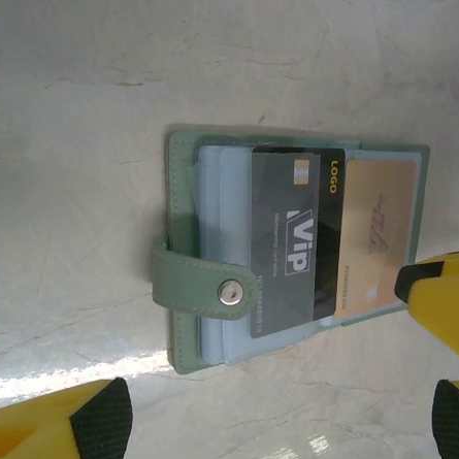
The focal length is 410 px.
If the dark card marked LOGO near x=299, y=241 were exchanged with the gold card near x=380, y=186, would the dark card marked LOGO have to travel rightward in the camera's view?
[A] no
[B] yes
[B]
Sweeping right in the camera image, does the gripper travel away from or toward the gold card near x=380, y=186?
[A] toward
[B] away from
[A]
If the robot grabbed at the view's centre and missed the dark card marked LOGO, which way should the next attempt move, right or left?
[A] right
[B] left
[A]
